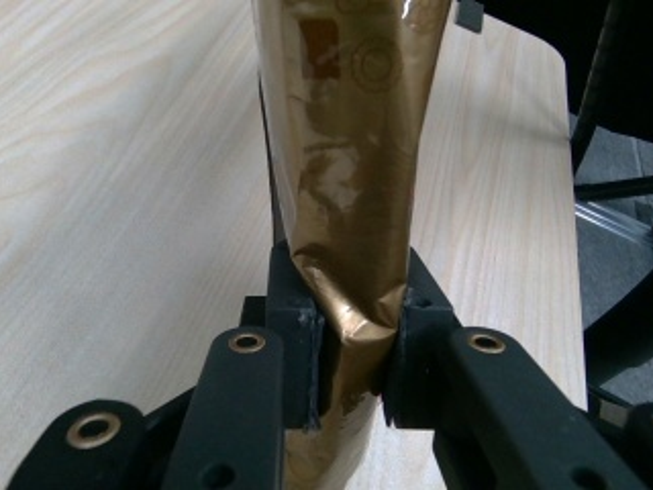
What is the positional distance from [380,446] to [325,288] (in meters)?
0.096

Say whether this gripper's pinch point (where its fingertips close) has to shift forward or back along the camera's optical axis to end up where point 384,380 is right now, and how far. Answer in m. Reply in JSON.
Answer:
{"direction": "back", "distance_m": 0.028}

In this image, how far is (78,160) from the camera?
177 millimetres

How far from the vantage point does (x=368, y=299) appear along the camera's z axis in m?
0.081

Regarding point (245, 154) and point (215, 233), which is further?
point (245, 154)

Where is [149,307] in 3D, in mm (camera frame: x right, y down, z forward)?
(-63, 22, 154)

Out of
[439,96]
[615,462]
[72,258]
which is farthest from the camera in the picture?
[439,96]

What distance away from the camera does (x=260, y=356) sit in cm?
6.8

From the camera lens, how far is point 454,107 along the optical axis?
0.914ft

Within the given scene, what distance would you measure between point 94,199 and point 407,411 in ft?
0.481

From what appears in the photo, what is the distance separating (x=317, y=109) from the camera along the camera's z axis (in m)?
0.069

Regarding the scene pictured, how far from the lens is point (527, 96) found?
0.312 m

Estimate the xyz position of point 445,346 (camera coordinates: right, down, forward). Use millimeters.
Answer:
(20, 17, 75)

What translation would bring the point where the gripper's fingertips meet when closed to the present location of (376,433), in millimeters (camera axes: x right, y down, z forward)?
(15, 58, 41)

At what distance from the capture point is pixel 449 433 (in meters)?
0.075

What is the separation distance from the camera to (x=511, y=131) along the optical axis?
0.282 metres

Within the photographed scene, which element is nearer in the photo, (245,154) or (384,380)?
(384,380)

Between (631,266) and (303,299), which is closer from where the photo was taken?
(303,299)

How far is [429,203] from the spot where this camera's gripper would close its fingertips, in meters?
0.125

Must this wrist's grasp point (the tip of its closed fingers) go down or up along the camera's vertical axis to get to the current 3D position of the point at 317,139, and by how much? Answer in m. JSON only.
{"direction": "up", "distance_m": 0.024}

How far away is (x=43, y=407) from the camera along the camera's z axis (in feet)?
0.419

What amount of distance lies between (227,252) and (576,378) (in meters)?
0.157

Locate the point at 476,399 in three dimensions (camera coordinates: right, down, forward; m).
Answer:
(0.021, 0.021, 0.062)

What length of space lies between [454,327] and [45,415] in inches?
4.79

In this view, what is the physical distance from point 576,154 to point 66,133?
0.298m

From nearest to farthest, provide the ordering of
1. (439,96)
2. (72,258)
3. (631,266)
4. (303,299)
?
(303,299), (72,258), (439,96), (631,266)
